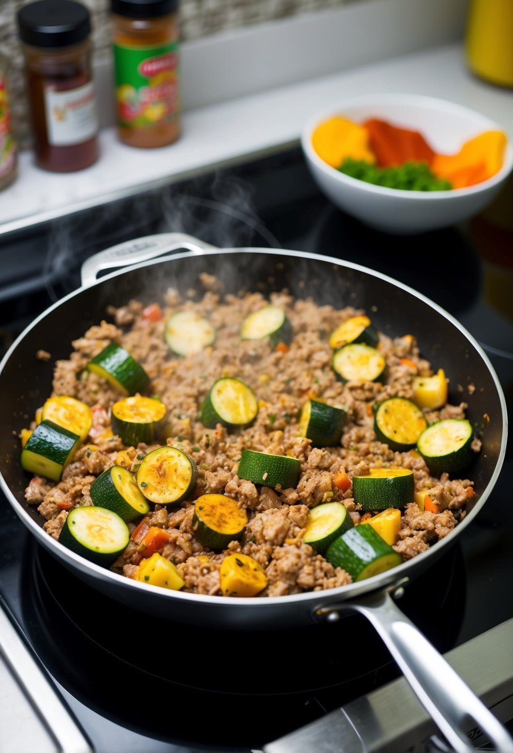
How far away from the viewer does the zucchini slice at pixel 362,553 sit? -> about 60.7 cm
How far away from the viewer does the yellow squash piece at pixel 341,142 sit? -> about 88.2 cm
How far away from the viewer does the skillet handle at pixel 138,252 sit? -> about 77.4 cm
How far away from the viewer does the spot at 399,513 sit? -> about 65.0 cm
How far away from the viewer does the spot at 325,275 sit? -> about 78.7 cm
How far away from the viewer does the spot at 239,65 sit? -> about 94.9 cm
